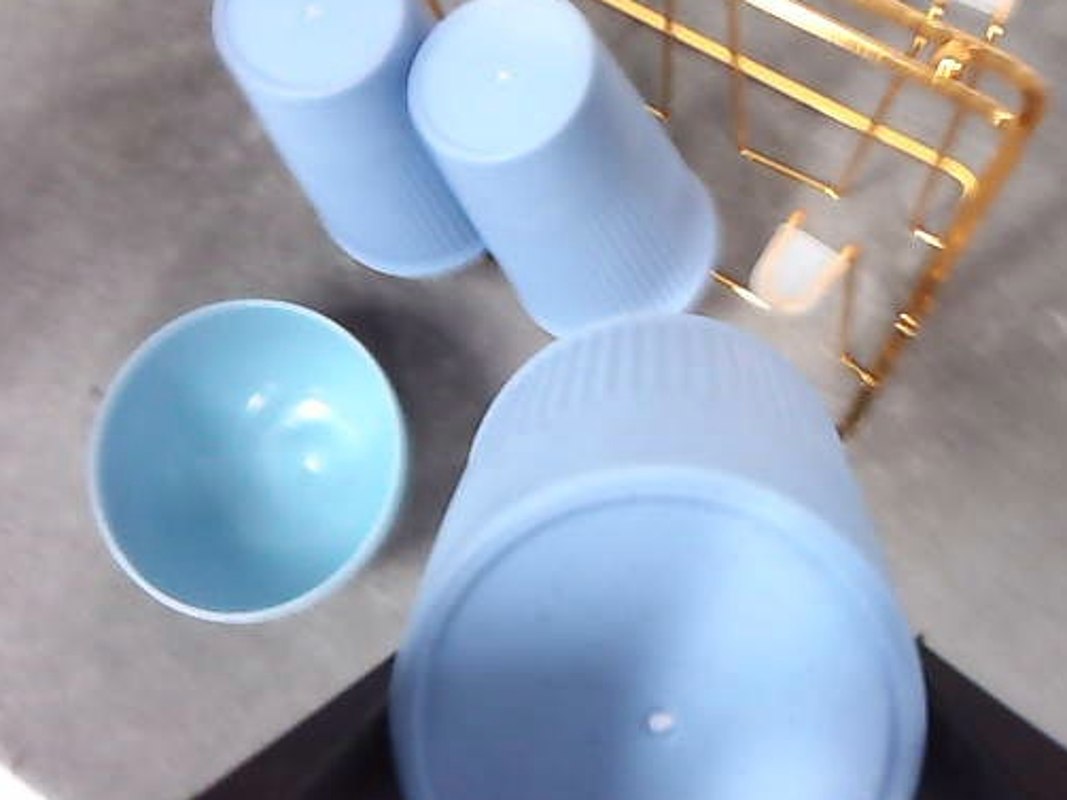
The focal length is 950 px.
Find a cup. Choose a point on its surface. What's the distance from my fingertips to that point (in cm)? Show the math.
Where the fingertips would meet: at (660, 678), depth ≈ 12.3 cm
Cup: at (578, 187), depth ≈ 28.3 cm
Ahead = object depth − fingertip depth = 28.3 − 12.3 = 16.0 cm
Right of the fingertips ≈ -2.3 cm
Down from the fingertips ≈ -10.7 cm
Straight-line distance = √(ahead² + right² + down²) = √(16.0² + (-2.3)² + (-10.7)²) = 19.4 cm
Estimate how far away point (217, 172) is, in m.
0.44
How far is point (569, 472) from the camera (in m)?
0.10
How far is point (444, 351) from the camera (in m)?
0.42
